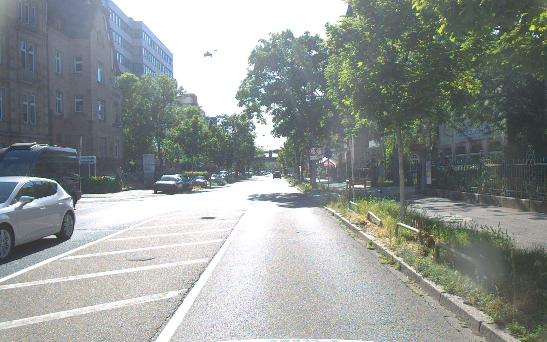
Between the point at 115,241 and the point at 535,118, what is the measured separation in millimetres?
20685

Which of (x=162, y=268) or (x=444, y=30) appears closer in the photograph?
(x=444, y=30)

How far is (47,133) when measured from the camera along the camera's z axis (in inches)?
1490

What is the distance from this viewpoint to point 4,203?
27.7 feet

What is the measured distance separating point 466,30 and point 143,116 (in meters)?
61.1

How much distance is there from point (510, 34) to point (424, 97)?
3.60 m

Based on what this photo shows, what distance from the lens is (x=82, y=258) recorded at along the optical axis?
310 inches

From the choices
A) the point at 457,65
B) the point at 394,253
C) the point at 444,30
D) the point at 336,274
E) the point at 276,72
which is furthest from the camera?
the point at 276,72

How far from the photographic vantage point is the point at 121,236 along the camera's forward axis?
10.5m

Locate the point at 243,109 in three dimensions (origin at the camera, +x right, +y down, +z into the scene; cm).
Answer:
(-298, -482, 3942)

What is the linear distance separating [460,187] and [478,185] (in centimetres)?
76

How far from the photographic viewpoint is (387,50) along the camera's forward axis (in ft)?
30.0

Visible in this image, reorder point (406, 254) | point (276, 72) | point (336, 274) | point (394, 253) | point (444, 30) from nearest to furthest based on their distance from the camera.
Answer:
1. point (444, 30)
2. point (336, 274)
3. point (406, 254)
4. point (394, 253)
5. point (276, 72)

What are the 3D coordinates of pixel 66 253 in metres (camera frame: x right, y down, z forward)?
(-3.84, 1.47, 8.35)

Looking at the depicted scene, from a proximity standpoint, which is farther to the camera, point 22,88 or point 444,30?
point 22,88

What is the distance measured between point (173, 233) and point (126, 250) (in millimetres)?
2383

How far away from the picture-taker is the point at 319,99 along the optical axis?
40.6m

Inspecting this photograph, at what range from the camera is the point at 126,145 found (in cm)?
5994

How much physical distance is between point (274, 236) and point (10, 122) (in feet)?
105

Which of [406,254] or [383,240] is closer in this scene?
[406,254]

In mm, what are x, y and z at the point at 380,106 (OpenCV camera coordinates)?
(2426, -1385, 10867)

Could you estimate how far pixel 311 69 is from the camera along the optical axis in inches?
1387

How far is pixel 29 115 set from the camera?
3644cm
